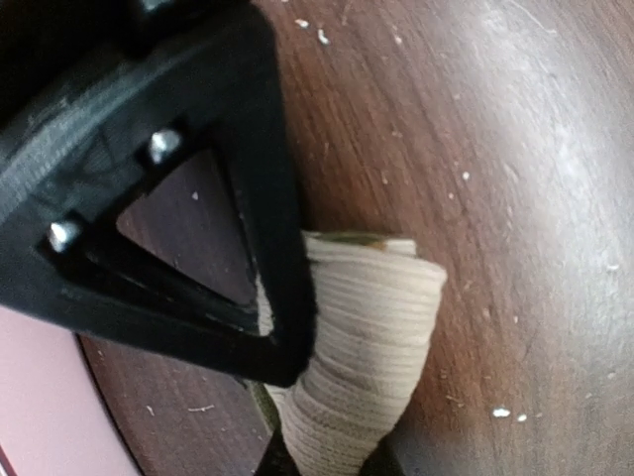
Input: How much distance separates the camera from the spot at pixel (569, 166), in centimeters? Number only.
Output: 6.8
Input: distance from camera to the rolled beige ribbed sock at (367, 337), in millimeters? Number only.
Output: 63
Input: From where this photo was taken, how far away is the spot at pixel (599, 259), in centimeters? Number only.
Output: 6.7
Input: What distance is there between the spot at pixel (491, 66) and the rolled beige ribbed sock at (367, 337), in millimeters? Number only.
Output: 74
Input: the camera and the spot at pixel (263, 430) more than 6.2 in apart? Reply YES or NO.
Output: NO
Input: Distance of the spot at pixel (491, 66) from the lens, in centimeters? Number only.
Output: 7.1
